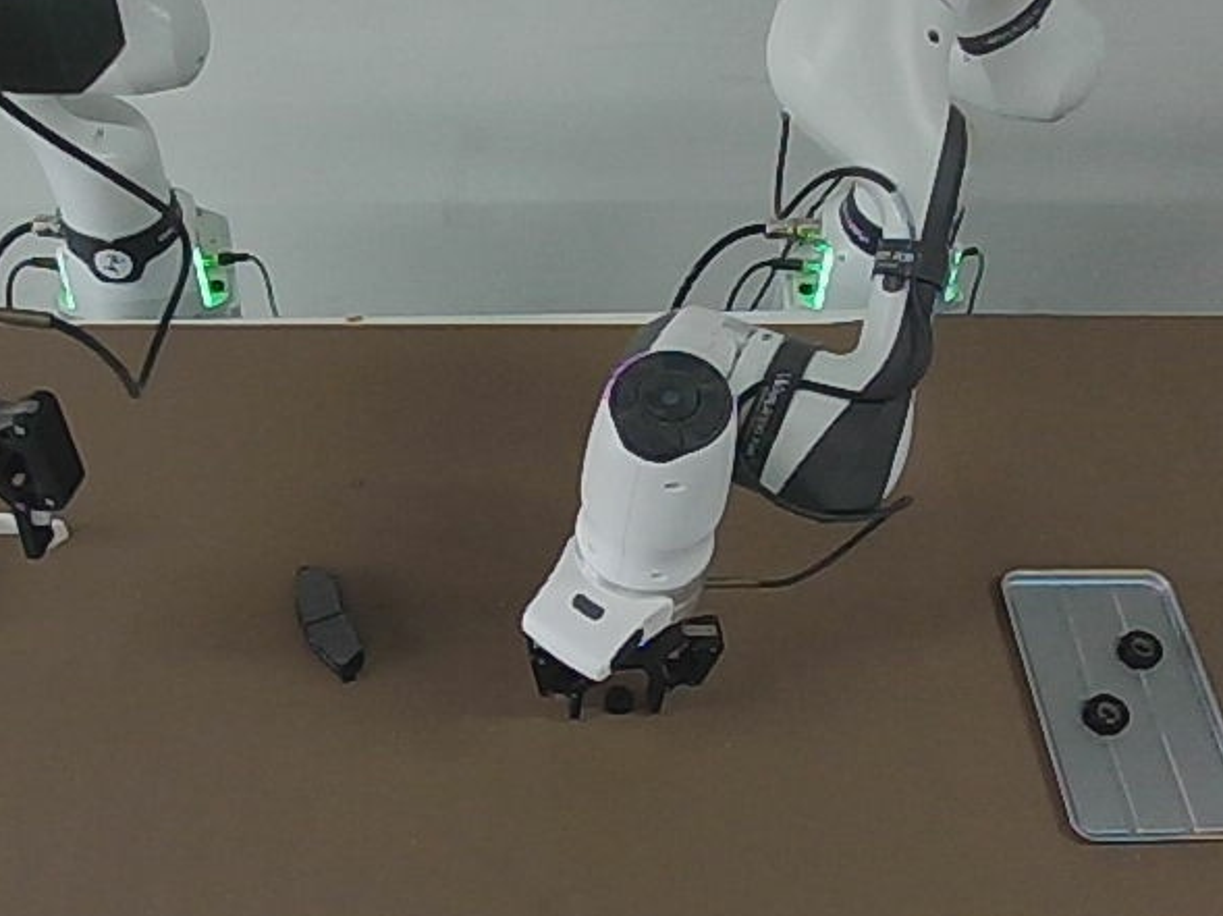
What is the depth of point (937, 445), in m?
1.156
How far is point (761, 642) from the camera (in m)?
1.037
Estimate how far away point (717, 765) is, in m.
0.969
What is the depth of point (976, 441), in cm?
116.1
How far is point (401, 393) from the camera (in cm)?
119.3
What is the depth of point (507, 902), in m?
0.899
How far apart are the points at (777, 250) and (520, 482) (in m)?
0.525
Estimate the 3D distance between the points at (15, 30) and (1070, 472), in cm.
92.7
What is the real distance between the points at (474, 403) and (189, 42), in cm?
40.0
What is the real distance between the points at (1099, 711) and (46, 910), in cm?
79.7
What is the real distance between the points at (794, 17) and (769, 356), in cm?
20.4
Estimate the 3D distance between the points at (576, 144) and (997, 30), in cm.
85.8
